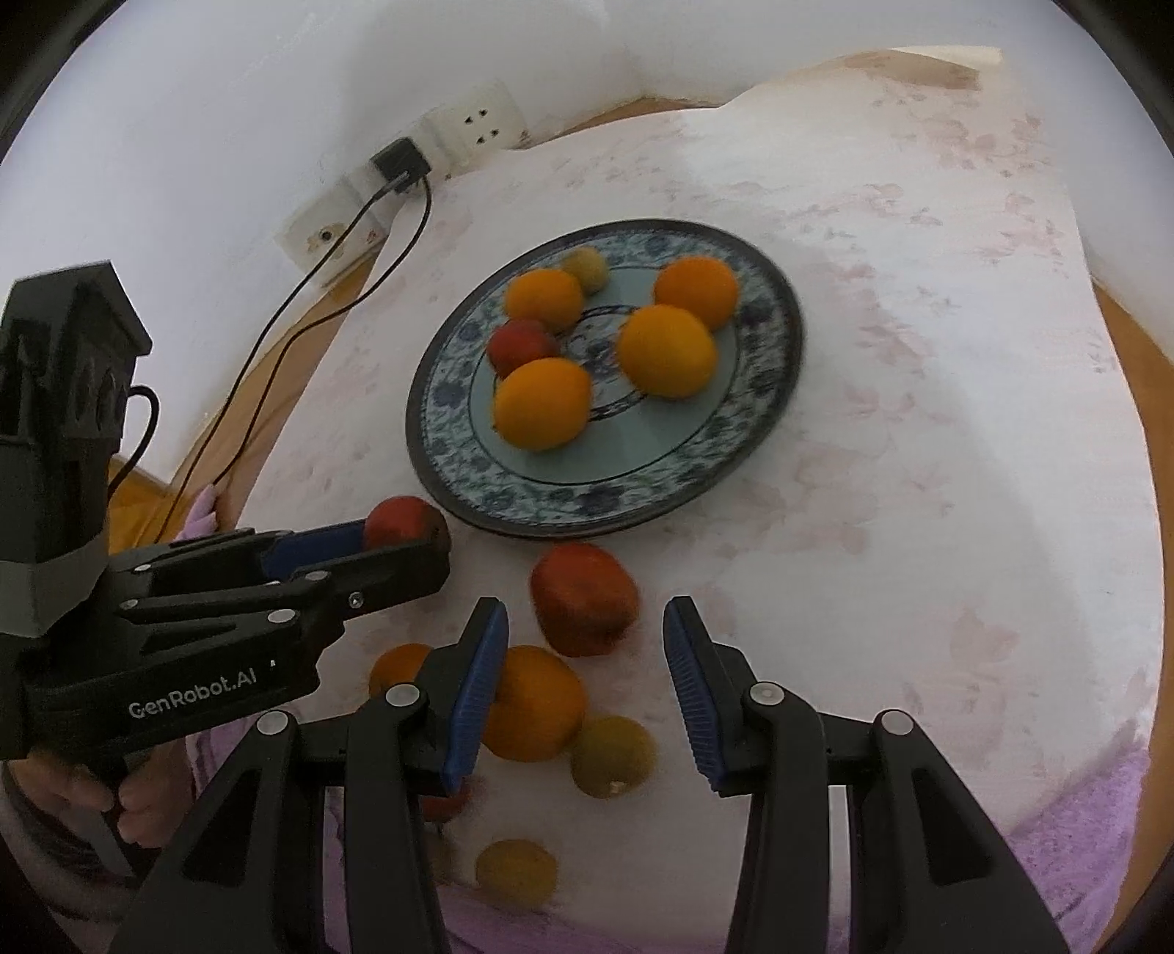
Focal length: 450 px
If the items were listed from top to bottom as they appear in the image, would the yellow fruit at [666, 352] come after the yellowish fruit at [613, 756]?
(a) no (b) yes
a
Using a heat-style depth colormap where near is light and far is dark, would the orange fruit at [698, 282] or the yellowish fruit at [613, 756] be the lighter patch? Pick the yellowish fruit at [613, 756] or the orange fruit at [698, 282].
(a) the yellowish fruit (b) the orange fruit
a
A robot must accept the correct claim about distance to the camera. Which does it accept: the yellowish fruit at [613, 756] is nearer or the orange fruit at [698, 282] is nearer?
(a) the yellowish fruit is nearer (b) the orange fruit is nearer
a
